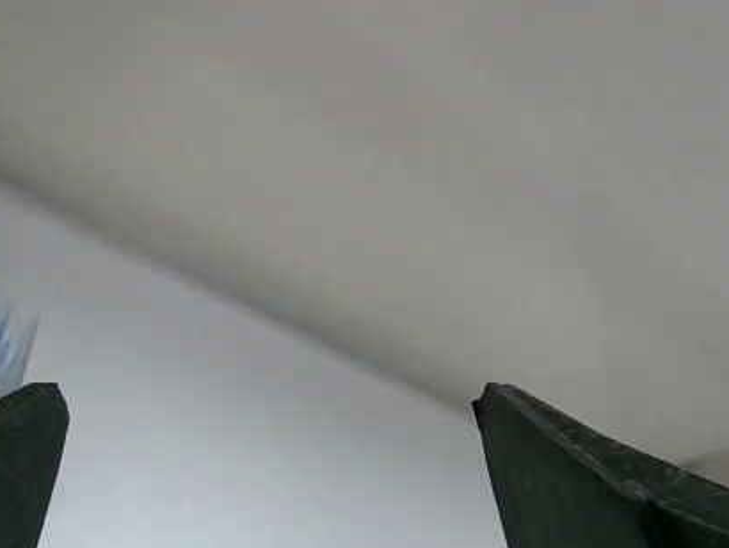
(1) Please report the distance between the lens and the spot at pixel (571,406). Report lengths in millimetres. Reply in plain English.
Solution: Approximately 855 millimeters.
(2) Give the depth of the spot at pixel (623,203) relative to the camera. Report lengths in millimetres. Reply in plain English.
Solution: Somewhere near 592 millimeters.
(3) i need the depth for the spot at pixel (706,522)
Report lengths in millimetres. Reply in plain English.
Solution: Somewhere near 77 millimeters.
(4) Which of the spot at pixel (260,431) or the spot at pixel (45,470) is the shorter distance from the camera? Reply in plain English.
Solution: That's the spot at pixel (45,470).
(5) At what distance from the camera does the spot at pixel (587,543) appear? Report lengths in millimetres. Reply in plain English.
Solution: The depth is 98 millimeters.
(6) Guess how far the spot at pixel (166,454) is from the lens. Report lengths in millimetres. Reply in plain English.
Solution: I'd estimate 566 millimeters.
